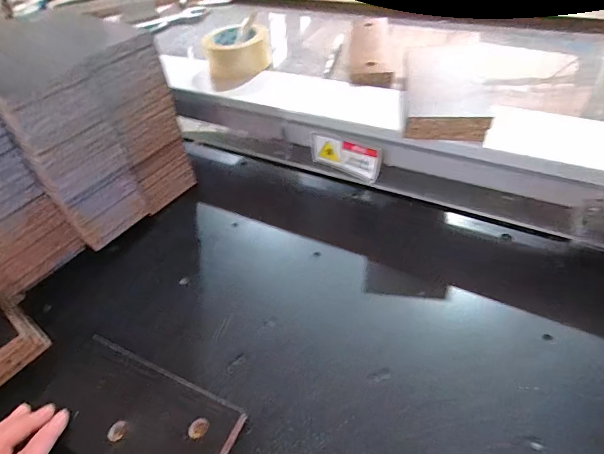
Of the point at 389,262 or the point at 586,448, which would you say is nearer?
the point at 586,448

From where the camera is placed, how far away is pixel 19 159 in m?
0.430

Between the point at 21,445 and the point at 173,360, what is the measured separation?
0.448 ft

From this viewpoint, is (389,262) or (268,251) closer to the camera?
(268,251)

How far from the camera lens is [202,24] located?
34.96 inches

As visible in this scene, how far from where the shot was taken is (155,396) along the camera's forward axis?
372 millimetres

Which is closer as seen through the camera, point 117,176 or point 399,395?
point 399,395

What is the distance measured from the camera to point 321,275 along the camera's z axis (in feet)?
1.529

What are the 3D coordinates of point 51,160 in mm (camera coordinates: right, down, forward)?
(-270, -72, 414)

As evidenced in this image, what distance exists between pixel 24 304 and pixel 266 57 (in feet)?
1.628

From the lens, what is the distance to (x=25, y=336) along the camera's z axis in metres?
0.403

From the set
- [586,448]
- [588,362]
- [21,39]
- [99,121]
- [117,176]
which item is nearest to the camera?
[586,448]

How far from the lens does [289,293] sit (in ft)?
1.478

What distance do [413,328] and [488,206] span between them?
0.618ft

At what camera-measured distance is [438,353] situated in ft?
1.264

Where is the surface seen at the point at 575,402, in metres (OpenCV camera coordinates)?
(0.237, 0.152, 0.334)

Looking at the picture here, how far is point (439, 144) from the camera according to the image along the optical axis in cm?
44.9

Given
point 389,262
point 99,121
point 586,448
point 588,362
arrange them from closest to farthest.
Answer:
point 586,448
point 588,362
point 99,121
point 389,262

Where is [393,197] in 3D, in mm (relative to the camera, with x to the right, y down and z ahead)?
(130, -42, 547)

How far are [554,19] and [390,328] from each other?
0.648m

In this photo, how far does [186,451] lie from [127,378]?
0.104 metres

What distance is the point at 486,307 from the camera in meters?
0.414

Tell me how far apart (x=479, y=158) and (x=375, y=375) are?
0.271 metres
